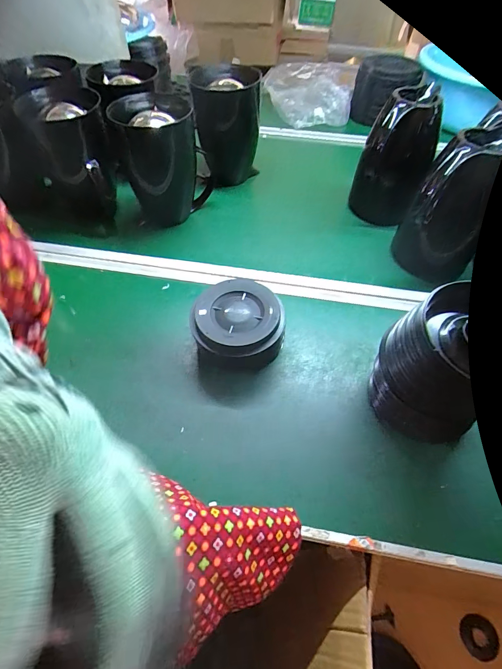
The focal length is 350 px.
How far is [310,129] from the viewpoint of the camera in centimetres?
93.9

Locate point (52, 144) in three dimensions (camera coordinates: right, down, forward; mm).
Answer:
(-327, -312, 580)

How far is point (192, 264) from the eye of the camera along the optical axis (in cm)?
59.9

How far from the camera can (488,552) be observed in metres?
0.353

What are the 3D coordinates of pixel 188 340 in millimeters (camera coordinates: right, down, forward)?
(-90, 9, 507)

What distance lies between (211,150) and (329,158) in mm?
282

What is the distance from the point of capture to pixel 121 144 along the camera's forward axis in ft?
1.809

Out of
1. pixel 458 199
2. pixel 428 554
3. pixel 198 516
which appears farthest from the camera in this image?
pixel 458 199

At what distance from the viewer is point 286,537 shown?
31.7 centimetres

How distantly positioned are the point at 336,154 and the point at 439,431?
0.681m

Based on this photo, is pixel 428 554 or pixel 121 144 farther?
pixel 121 144

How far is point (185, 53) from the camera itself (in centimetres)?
134.4

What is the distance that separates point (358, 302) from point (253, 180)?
0.404 meters

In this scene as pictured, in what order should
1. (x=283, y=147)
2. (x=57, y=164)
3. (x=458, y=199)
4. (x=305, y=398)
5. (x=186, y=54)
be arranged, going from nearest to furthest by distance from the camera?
(x=305, y=398)
(x=458, y=199)
(x=57, y=164)
(x=283, y=147)
(x=186, y=54)

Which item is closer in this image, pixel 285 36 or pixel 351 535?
pixel 351 535

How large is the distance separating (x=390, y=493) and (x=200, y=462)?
8.42 inches

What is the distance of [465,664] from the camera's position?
23.81 inches

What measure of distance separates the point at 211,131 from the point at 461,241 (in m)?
0.509

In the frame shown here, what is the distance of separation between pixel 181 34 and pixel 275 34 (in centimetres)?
51.0

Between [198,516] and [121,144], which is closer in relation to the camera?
[198,516]

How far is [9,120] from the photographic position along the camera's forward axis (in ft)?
1.874

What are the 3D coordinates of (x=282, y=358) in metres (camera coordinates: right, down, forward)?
(0.044, 0.033, 0.491)

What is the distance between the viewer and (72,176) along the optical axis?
0.625 metres
